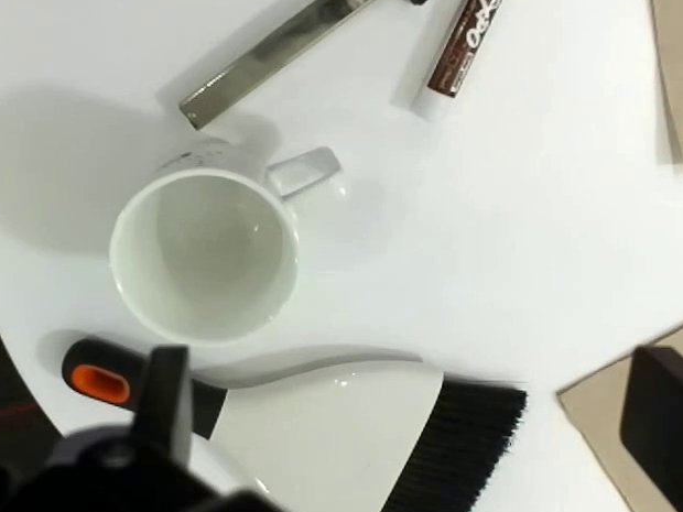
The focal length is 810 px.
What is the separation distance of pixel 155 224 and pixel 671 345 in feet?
1.081

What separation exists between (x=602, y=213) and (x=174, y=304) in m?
0.256

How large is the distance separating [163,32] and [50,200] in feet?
0.388

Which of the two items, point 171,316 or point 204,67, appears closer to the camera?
point 171,316

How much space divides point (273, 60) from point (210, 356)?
19.0cm

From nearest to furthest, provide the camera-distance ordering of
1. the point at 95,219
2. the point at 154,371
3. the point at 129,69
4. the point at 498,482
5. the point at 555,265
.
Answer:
the point at 154,371
the point at 129,69
the point at 95,219
the point at 555,265
the point at 498,482

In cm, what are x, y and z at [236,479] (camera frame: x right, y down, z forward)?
(-7.2, 15.2, 53.9)

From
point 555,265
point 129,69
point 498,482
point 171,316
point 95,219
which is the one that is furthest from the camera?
point 498,482

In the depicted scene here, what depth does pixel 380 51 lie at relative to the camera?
1.462 feet

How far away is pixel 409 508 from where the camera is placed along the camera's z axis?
53.7cm

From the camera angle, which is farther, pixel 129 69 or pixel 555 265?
pixel 555 265

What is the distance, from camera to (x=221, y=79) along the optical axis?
0.431 m

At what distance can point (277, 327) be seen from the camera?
19.76 inches

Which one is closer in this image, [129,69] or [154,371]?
[154,371]

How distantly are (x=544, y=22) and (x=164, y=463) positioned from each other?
1.287ft

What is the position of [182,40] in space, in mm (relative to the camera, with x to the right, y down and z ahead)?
(-86, -116, 432)

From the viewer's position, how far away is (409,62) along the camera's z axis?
0.449 meters

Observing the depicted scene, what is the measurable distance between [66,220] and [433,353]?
24.2 centimetres

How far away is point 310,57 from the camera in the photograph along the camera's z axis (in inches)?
17.47

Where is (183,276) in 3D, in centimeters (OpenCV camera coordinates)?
(-8.8, 1.2, 43.9)

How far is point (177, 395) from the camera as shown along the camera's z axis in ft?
0.436

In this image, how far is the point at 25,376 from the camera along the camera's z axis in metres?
0.497

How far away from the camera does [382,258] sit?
1.616ft
